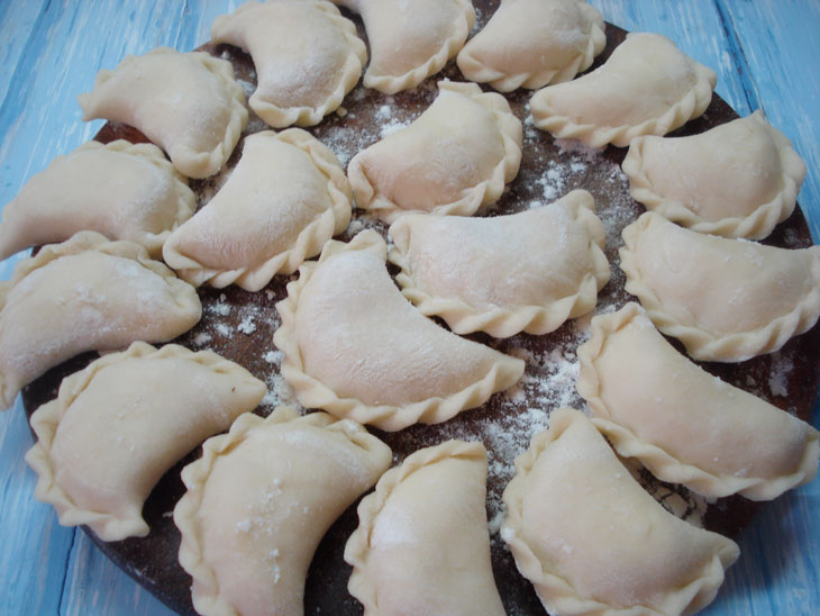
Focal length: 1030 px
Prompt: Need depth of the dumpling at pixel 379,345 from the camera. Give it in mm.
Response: 336 mm.

